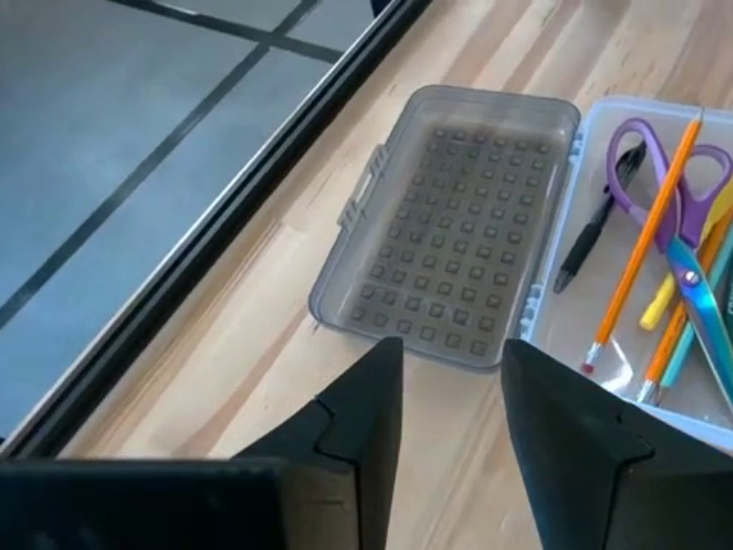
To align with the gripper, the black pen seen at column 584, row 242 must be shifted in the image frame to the left.
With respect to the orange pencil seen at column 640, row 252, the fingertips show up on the left side of the frame.
